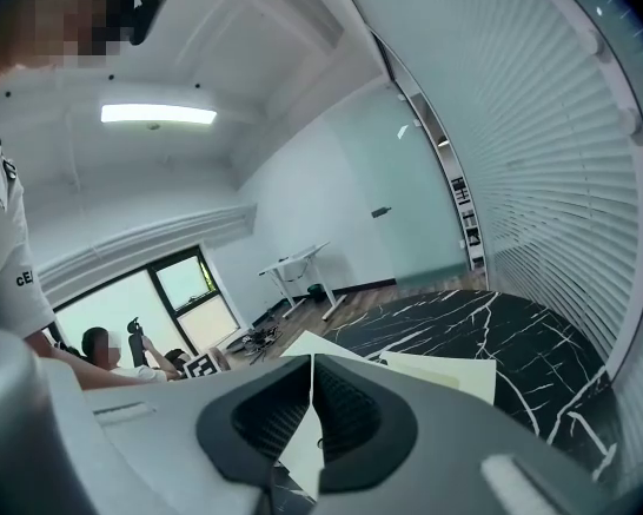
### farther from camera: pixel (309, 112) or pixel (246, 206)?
pixel (246, 206)

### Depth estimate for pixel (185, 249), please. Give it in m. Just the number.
2.60

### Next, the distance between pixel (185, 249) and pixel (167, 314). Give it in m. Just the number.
1.11

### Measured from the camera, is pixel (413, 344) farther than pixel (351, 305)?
nope

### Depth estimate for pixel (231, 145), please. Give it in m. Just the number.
2.95

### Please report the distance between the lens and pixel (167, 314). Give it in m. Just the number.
2.16

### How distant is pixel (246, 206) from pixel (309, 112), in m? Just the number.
1.82

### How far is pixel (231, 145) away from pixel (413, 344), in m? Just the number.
4.03

